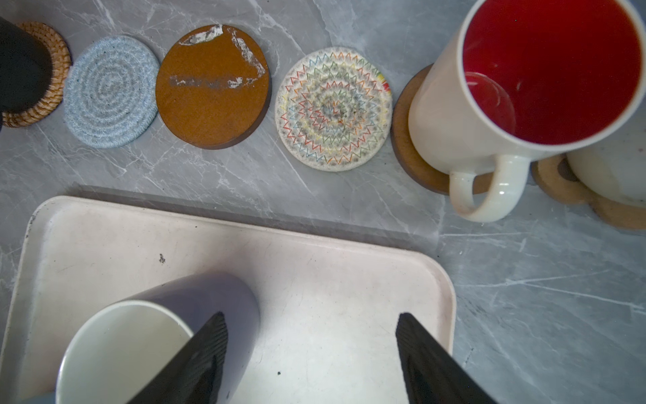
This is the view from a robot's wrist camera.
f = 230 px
Input: How far from the tips of my gripper is the red-lined white mug near (535, 83)? Use millimetres. Digits only.
Output: 204
